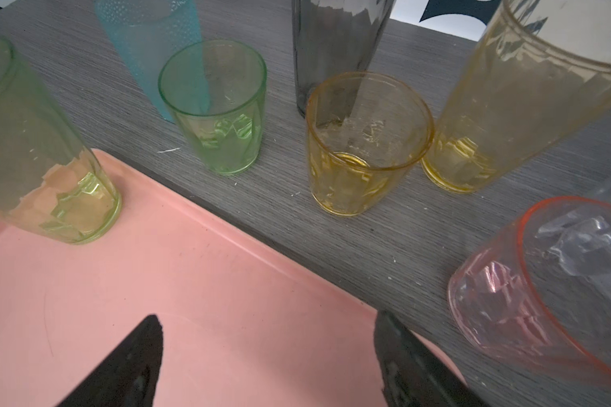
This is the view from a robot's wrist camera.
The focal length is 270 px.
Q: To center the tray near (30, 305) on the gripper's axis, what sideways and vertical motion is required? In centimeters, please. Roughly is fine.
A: Left: 19cm, down: 10cm.
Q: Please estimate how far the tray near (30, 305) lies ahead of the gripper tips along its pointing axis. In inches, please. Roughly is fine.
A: About 3in.
